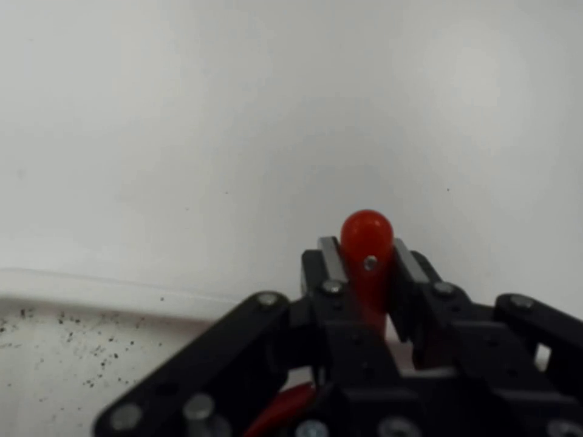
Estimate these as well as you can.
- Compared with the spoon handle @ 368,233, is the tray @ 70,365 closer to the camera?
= no
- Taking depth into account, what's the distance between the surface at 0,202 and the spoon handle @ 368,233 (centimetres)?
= 18.5
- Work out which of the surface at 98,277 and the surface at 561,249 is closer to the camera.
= surface at 98,277
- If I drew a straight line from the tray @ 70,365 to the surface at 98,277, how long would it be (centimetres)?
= 4.3
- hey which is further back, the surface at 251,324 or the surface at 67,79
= surface at 67,79
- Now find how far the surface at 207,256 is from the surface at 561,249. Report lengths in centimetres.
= 19.5
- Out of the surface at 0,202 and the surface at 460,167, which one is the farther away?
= surface at 460,167
